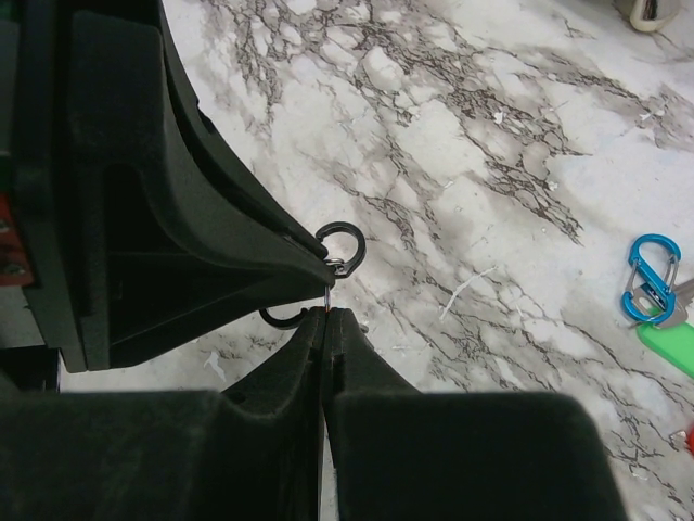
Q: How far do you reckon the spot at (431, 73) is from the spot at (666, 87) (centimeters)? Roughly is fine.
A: ~14 centimeters
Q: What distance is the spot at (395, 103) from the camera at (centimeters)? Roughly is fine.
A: ~28 centimeters
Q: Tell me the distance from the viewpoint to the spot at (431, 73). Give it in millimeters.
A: ~281 millimeters
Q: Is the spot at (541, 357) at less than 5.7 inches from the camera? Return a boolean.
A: false
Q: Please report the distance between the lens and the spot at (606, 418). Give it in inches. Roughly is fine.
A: ~8 inches
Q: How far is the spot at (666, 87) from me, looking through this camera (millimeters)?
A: ~260 millimeters
